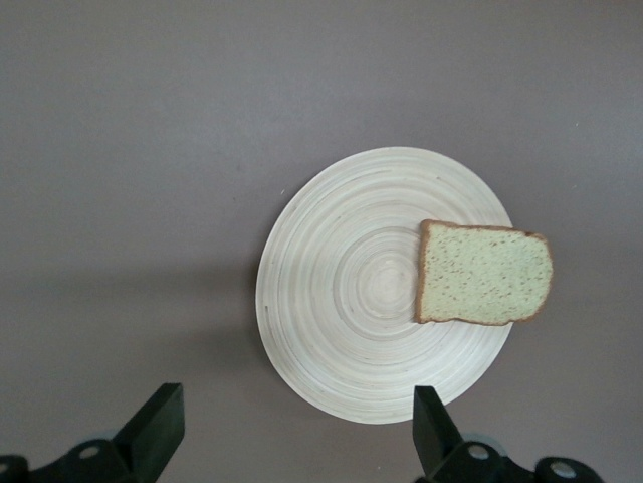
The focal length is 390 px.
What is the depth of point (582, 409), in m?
0.535
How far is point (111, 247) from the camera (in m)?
0.379
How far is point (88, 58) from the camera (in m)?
0.354
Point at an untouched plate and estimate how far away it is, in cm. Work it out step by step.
Pixel: (342, 292)
Edge pixels: (382, 148), (384, 423)
Span in the image = √((384 - 382)² + (423 - 148)²) = 275 px
Physical span ≈ 29.7 cm
Depth = focal length × physical span / span in the image = 390 × 29.7 / 275 = 42.1 cm
